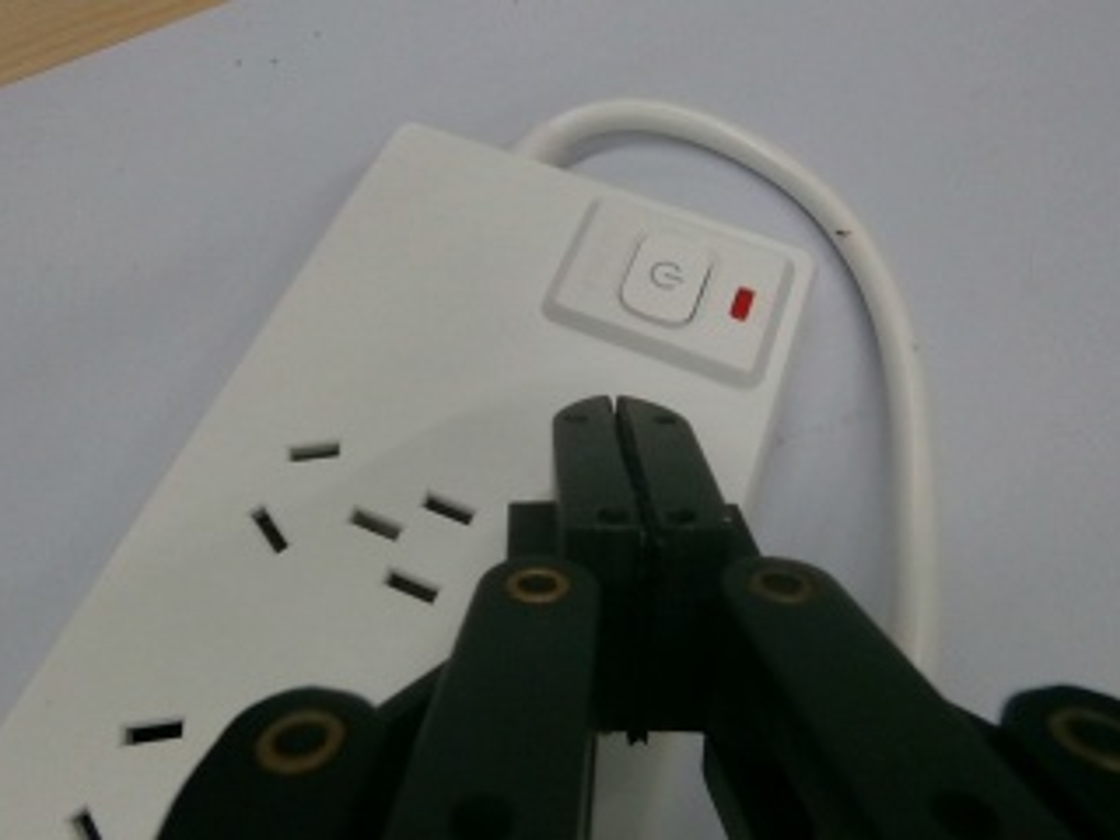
1. what's the camera-frame offset from the power switch at 673,264 to the power strip at 505,288 (left/right, up/down, forward/back)? No need to be exact.
Left: 29 millimeters, then down: 4 millimeters, then back: 1 millimeter.
2. Does the power switch have a width below 31 millimeters?
Yes.
